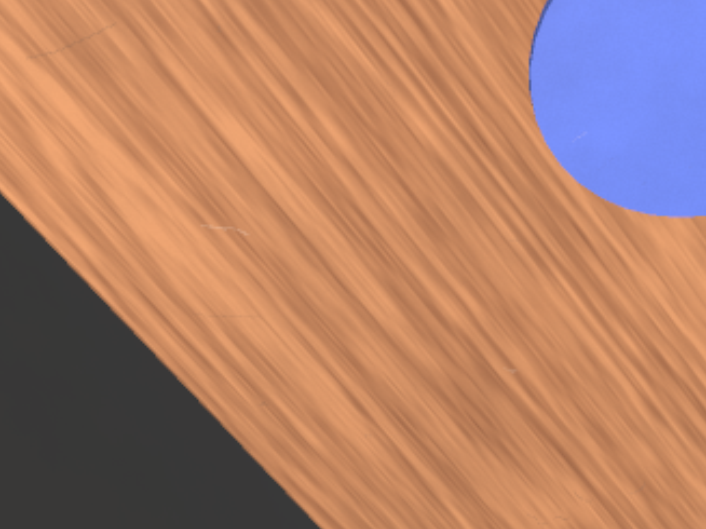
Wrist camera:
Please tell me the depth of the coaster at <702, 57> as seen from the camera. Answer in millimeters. 379 millimeters
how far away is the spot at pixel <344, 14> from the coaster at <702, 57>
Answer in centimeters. 9.7 centimeters
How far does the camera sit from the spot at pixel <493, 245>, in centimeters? 41.6 centimeters
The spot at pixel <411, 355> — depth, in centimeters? 43.7 centimeters
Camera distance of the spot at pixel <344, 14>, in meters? 0.377 meters
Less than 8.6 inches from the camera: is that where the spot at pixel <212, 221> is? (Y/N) N
